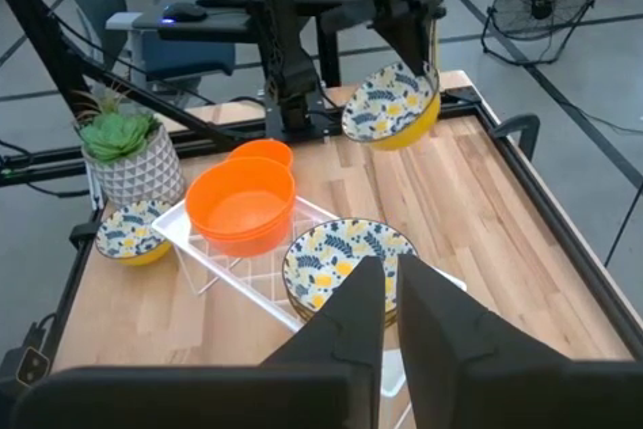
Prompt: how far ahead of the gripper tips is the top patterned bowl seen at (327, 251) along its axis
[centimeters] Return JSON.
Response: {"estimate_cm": 29.0}

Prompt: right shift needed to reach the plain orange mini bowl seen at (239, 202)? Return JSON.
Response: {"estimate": false}

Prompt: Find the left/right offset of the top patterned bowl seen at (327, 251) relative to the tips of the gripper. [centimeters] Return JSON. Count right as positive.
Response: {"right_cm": -3.1}

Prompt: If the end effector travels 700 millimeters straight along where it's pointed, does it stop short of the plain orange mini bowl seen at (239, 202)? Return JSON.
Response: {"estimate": false}

